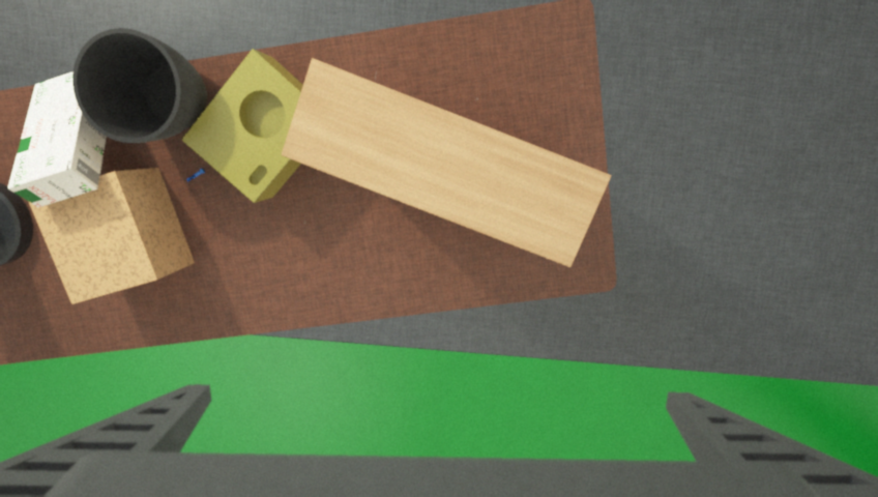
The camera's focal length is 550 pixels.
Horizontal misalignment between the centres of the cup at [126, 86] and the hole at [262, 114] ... 10.4 centimetres
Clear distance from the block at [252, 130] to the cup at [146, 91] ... 0.5 centimetres
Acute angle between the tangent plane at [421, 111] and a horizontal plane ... 0 deg
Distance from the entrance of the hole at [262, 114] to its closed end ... 1.4 centimetres
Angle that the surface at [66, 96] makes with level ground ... 40 deg
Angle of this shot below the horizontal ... 79 deg
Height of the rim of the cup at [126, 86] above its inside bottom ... 7.8 centimetres
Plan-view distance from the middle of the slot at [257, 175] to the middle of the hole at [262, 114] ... 5.4 centimetres
